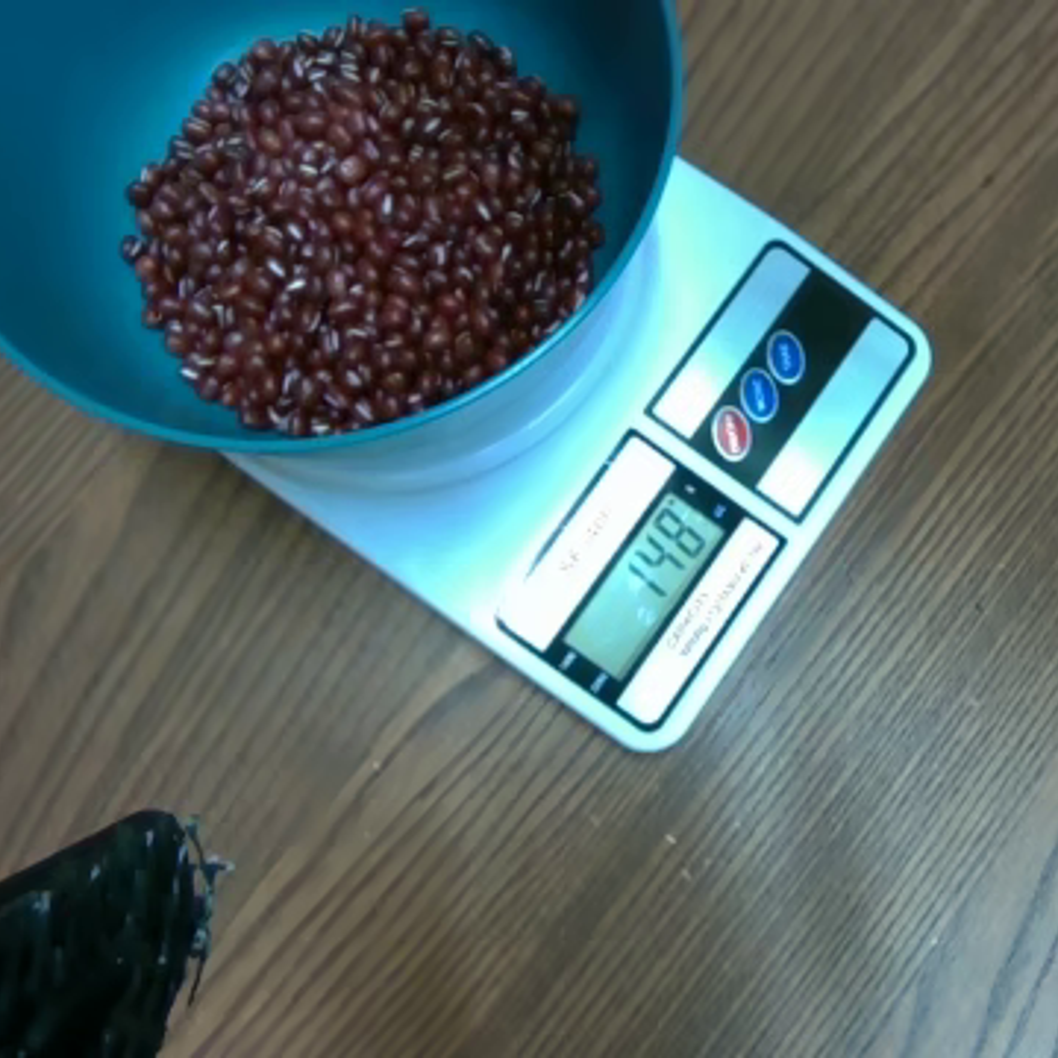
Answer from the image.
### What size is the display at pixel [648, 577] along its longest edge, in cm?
5.1 cm

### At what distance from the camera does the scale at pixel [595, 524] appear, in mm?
269 mm

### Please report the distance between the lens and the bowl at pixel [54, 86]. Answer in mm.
232 mm

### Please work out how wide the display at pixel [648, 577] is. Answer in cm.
2.1 cm

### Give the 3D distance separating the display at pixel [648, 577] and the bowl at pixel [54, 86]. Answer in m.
0.193 m

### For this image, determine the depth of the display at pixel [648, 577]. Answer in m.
0.270 m

